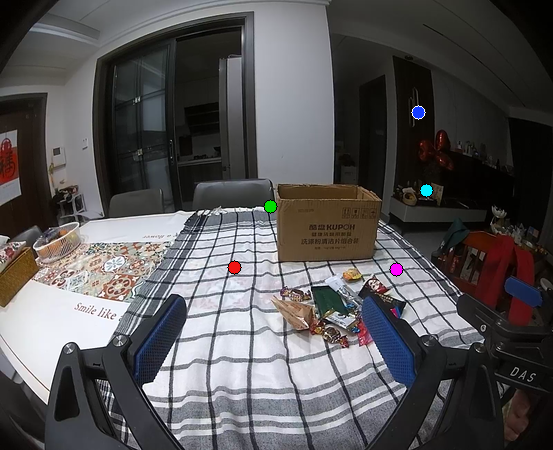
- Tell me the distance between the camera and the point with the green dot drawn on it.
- Approximately 91.8 cm.
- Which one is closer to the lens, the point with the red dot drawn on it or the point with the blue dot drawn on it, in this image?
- The point with the red dot drawn on it is closer to the camera.
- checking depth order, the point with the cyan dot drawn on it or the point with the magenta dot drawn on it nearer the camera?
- Closer: the point with the magenta dot drawn on it
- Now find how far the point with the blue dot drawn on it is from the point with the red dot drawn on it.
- Roughly 284.9 cm in a straight line.
